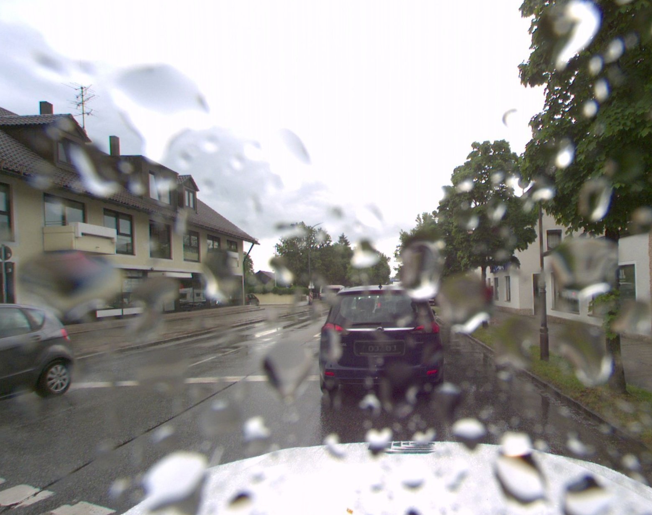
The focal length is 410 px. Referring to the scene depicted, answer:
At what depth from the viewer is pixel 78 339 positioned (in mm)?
7828

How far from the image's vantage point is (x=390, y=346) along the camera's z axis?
5245 mm

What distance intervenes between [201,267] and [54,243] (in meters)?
12.6

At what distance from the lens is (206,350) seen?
12.4 metres

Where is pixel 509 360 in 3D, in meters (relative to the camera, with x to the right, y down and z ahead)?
(3.71, 2.05, 7.58)

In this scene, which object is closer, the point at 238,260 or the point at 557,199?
the point at 557,199

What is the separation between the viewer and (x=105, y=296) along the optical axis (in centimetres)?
2550

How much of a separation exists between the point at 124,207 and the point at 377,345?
20325mm

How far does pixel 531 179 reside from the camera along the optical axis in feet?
18.7

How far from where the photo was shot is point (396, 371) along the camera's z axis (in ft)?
17.0

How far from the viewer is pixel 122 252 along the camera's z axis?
24.0 metres

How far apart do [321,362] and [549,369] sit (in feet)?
12.8

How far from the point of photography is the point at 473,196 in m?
12.2

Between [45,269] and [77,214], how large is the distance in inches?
140

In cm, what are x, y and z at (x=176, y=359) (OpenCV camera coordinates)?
(-368, 260, 1104)

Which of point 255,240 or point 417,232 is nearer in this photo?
point 255,240

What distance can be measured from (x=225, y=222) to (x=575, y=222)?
35.7 m

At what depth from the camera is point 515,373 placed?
719 cm

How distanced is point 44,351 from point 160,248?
2216 cm

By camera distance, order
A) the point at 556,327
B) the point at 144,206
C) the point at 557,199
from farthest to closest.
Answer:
1. the point at 144,206
2. the point at 556,327
3. the point at 557,199

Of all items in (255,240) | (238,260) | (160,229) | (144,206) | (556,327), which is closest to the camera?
(556,327)

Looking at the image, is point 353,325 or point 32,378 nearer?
point 353,325

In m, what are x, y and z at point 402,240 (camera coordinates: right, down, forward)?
(11.20, -2.43, 57.29)
